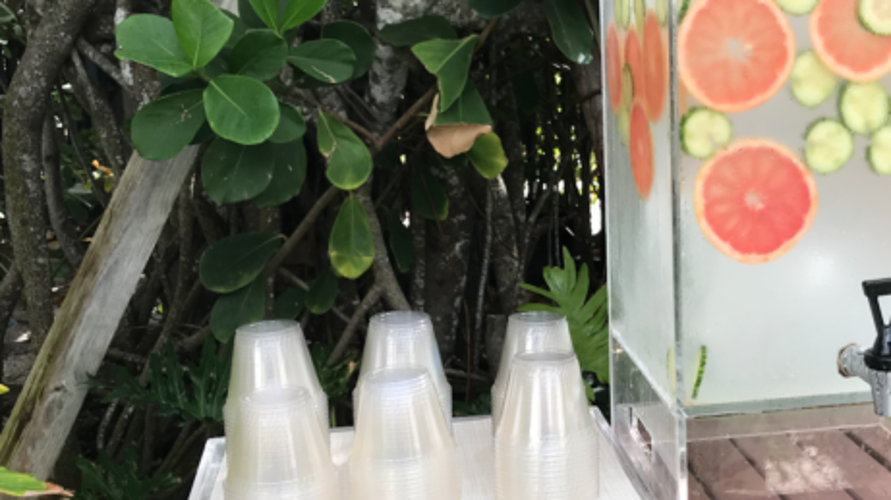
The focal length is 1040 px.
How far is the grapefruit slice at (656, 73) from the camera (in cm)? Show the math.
Endpoints: (654, 12), (654, 122)
True size ≈ 9.4 cm
Size in the image = 122 - 12 = 110 px
Distance = focal length * true size / size in the image = 1040 * 9.4 / 110 = 88.9 cm
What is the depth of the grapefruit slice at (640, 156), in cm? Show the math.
Endpoints: (637, 101), (645, 199)
True size ≈ 9.4 cm
Size in the image = sqrt((645 - 637)^2 + (199 - 101)^2) = 98 px
Distance = focal length * true size / size in the image = 1040 * 9.4 / 98 = 99.8 cm
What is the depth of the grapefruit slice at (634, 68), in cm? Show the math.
Endpoints: (629, 26), (638, 102)
True size ≈ 7.2 cm
Size in the image = sqrt((638 - 629)^2 + (102 - 26)^2) = 77 px
Distance = focal length * true size / size in the image = 1040 * 7.2 / 77 = 97.2 cm
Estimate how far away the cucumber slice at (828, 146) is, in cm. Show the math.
Endpoints: (824, 118), (824, 174)
True size ≈ 4.9 cm
Size in the image = 174 - 118 = 56 px
Distance = focal length * true size / size in the image = 1040 * 4.9 / 56 = 91.0 cm
